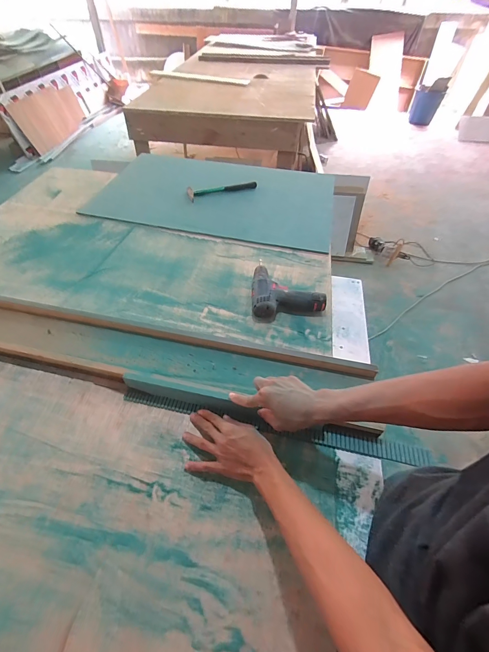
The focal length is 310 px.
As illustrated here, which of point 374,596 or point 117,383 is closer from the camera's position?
point 374,596

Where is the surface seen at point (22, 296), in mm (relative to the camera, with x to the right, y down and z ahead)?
(-591, -82, 778)

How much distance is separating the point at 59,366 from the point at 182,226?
23.04 inches

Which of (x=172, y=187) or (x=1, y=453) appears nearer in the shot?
(x=1, y=453)

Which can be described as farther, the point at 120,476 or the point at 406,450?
the point at 406,450

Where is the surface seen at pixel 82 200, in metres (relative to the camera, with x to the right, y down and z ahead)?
(-0.609, -0.474, 1.082)

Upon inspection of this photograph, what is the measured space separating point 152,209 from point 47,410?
29.50 inches

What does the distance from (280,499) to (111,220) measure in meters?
0.973

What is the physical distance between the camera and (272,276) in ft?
2.894

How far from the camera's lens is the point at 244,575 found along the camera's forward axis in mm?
491

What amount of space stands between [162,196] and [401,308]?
4.897 ft

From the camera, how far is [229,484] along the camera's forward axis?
1.835 ft

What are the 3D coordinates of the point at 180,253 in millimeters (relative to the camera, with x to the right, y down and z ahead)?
(-201, -231, 932)

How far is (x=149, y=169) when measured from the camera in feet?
3.993

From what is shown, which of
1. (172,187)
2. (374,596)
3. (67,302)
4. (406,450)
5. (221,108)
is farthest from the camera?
(221,108)

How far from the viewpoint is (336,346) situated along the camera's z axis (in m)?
0.749

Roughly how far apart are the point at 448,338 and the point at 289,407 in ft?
5.174

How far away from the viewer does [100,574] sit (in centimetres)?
47.8

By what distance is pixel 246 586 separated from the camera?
0.484m

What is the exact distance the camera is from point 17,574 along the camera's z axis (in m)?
0.469

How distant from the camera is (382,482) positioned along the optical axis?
582mm

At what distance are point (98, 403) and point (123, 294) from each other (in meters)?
0.314

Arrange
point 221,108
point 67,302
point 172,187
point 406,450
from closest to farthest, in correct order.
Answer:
point 406,450
point 67,302
point 172,187
point 221,108
